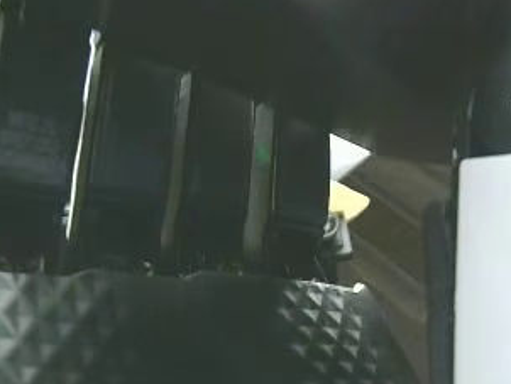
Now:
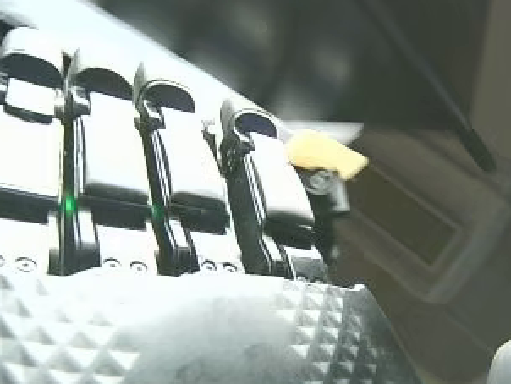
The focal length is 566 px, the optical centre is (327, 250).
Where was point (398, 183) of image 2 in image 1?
[392, 206]
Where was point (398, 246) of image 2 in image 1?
[392, 268]
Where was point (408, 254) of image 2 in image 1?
[402, 277]
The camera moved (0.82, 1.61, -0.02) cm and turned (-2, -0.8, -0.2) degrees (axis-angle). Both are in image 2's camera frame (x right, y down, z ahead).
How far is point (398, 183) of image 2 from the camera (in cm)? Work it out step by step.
Same point in image 1: (392, 206)
Lens distortion: small
Without the rotation = (392, 206) rotated by (2, 0.8, 0.2) degrees = (400, 186)
Parallax in y = 186 - 183 = 3 px, too small to triangulate
Depth by eye ≈ 247.6 cm
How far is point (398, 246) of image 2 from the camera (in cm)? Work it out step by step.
Same point in image 1: (392, 268)
Lens distortion: small
Without the rotation = (392, 268) rotated by (2, 0.8, 0.2) degrees = (400, 248)
Parallax in x = 400 - 398 = 2 px, too small to triangulate
Depth by eye ≈ 250.0 cm
